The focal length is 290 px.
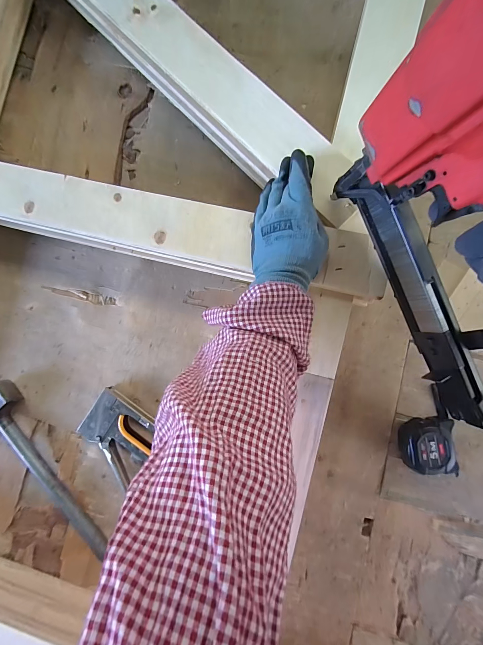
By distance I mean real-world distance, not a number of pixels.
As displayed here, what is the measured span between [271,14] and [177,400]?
621 millimetres

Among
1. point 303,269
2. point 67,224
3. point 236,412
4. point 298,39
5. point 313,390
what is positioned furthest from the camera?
point 298,39

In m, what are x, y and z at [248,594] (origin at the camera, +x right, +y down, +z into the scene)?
(0.003, 0.123, 0.129)

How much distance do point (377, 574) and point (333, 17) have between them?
0.836m

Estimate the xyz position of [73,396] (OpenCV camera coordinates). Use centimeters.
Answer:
(-27.0, 11.8, 45.8)

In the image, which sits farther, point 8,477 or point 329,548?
point 8,477

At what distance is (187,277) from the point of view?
45.1 centimetres

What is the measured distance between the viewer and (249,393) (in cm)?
20.5

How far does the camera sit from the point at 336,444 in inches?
16.27

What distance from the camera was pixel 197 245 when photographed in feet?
1.201

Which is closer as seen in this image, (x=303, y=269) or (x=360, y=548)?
(x=303, y=269)

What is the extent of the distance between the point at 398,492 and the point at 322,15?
0.730 m

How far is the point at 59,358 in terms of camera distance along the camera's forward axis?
0.464 m

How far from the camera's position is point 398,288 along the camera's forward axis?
316 millimetres

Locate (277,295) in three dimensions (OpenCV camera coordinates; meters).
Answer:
(0.032, -0.024, 0.255)

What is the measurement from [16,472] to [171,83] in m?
0.637

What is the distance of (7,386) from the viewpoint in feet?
1.473

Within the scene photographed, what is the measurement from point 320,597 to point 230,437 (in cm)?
40.2

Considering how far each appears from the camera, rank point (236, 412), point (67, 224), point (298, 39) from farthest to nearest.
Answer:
point (298, 39) → point (67, 224) → point (236, 412)

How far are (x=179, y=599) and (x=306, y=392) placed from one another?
25.3 centimetres

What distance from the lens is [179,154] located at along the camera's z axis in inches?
18.41

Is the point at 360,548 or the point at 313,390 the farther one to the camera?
the point at 360,548

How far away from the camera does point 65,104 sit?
49.4 centimetres
